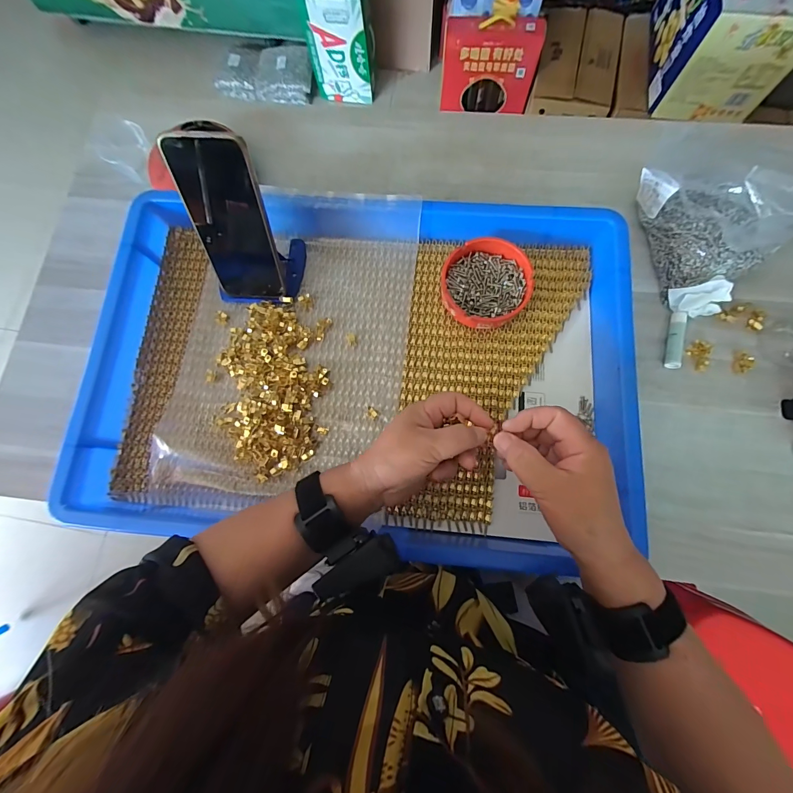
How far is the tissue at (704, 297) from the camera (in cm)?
41.2
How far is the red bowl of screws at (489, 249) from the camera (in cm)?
40.7
